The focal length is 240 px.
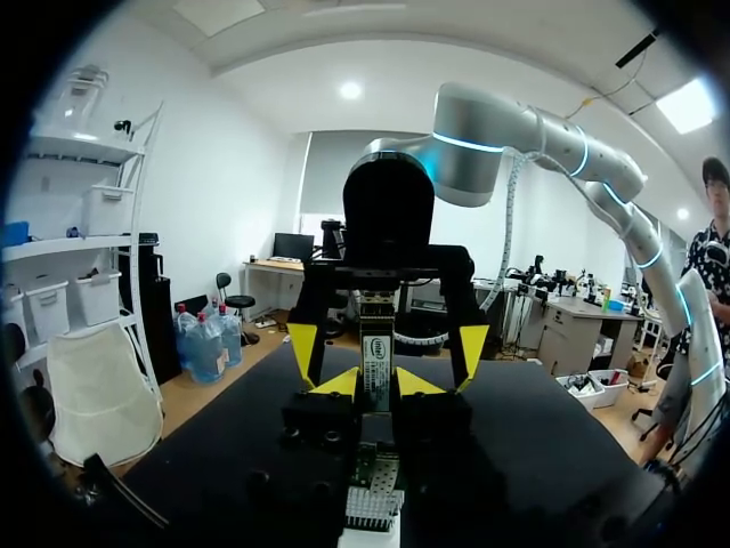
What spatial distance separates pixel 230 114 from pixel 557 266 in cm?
421.9

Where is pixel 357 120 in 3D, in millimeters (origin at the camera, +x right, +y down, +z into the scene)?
(-230, -1959, 2495)

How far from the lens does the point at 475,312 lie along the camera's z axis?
0.15m

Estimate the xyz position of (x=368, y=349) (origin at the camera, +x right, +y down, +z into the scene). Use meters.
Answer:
(-0.003, 0.030, 0.099)

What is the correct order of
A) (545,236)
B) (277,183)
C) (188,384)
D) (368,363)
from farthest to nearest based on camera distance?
(277,183) > (545,236) > (188,384) > (368,363)

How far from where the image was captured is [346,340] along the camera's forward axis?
2482 millimetres

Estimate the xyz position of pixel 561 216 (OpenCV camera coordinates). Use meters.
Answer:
(2.460, -0.833, 2.403)

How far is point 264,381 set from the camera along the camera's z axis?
37.7 cm

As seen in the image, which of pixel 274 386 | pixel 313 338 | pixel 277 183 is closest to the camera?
pixel 313 338

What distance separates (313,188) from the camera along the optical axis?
3.04m

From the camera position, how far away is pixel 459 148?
24.7 cm

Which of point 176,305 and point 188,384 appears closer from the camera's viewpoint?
point 188,384

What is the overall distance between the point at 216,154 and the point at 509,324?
352.6 cm

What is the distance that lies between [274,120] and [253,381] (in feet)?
10.56

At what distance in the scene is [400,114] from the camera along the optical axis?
2.26 m

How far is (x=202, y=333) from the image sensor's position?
1.29 m

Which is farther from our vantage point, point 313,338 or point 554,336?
point 554,336

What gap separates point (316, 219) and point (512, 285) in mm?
2548

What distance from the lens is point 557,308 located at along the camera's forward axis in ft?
4.95

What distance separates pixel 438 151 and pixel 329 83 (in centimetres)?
230.7

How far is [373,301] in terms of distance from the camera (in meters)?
0.10

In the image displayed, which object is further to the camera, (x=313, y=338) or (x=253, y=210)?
(x=253, y=210)

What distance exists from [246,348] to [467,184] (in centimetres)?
230.2
